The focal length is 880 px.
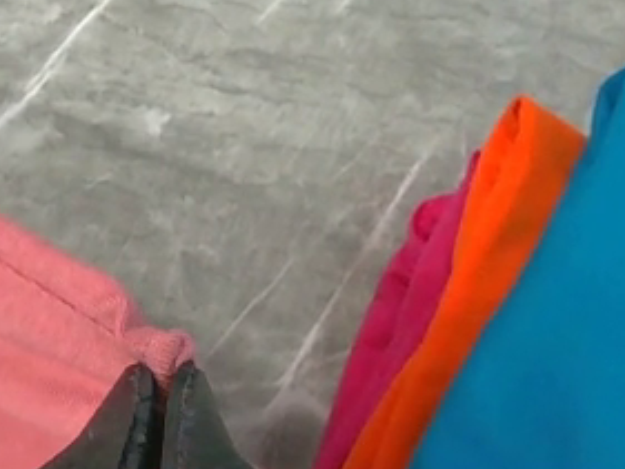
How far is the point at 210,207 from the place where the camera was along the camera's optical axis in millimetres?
271

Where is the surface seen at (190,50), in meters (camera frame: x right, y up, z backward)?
(-0.039, 0.058, -0.275)

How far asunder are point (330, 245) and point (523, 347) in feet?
0.261

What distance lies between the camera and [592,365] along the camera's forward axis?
0.225 meters

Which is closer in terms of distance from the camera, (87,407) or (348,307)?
(87,407)

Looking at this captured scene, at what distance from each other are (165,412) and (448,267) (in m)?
0.150

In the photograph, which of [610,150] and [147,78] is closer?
[610,150]

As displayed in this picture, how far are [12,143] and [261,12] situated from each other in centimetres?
9.0

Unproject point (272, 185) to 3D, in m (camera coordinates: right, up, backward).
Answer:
(-0.013, 0.015, -0.278)

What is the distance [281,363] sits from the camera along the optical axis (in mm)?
272

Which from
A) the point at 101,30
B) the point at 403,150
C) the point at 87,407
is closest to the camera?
the point at 87,407

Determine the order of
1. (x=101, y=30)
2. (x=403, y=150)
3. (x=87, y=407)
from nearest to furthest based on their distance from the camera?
1. (x=87, y=407)
2. (x=101, y=30)
3. (x=403, y=150)

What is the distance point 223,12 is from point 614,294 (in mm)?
144

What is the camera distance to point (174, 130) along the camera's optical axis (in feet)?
0.889

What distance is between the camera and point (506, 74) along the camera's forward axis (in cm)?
30.6

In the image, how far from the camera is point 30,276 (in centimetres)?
20.4

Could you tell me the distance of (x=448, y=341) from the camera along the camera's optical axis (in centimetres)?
23.8

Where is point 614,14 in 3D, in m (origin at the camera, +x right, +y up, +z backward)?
(0.103, 0.076, -0.321)

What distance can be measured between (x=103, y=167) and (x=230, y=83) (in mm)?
49

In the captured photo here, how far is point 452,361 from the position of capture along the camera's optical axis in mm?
237

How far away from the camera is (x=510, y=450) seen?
0.218 metres

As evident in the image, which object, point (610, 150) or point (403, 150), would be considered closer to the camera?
point (610, 150)

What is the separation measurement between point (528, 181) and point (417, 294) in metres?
0.048
